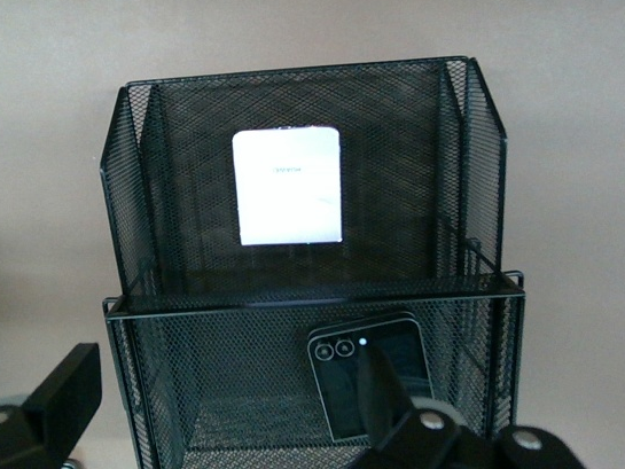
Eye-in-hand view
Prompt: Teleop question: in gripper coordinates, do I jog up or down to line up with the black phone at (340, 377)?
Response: down

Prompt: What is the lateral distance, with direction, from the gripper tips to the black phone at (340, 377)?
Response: 62 mm right

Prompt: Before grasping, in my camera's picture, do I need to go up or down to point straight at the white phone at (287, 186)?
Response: up

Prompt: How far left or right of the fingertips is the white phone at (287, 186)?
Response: 29 mm right

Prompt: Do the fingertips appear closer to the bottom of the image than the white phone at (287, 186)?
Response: yes

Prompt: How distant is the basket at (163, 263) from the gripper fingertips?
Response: ~220 mm

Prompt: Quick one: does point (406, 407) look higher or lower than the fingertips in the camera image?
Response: lower

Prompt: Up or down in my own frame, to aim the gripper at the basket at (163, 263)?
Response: down

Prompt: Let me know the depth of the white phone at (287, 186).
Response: ~312 mm

